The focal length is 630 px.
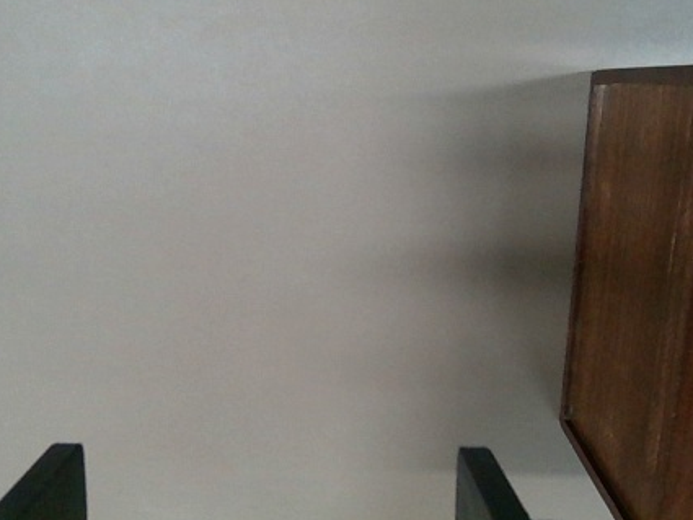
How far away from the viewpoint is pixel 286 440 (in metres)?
0.675

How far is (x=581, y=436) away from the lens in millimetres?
611

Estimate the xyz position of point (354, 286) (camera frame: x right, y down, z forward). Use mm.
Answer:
(7, 25, 627)

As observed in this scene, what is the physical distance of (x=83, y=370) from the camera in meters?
0.660

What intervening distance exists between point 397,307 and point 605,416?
207 mm

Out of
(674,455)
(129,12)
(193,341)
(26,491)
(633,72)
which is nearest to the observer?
(26,491)

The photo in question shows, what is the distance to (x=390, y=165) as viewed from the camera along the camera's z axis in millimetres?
595

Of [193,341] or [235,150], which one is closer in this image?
[235,150]

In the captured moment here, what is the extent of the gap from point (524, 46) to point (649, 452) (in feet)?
1.135

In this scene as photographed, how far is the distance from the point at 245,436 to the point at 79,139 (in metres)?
0.350

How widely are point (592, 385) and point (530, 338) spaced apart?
77 millimetres

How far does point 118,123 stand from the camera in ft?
1.935

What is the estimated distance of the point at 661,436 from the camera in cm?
44.2

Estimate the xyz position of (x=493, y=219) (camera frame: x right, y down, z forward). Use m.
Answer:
(0.138, -0.039, 0.606)

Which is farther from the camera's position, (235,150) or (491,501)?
(235,150)

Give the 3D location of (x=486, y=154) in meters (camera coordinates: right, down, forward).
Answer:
(0.129, -0.098, 0.590)

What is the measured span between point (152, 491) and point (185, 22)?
19.65 inches

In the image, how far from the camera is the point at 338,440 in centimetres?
67.4

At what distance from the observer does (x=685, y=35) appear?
0.558 metres

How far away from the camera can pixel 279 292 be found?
63.1 cm

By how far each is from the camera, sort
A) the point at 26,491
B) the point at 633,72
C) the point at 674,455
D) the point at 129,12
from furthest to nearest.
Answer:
the point at 129,12
the point at 633,72
the point at 674,455
the point at 26,491

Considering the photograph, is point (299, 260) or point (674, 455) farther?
point (299, 260)

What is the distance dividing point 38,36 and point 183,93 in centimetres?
14.7
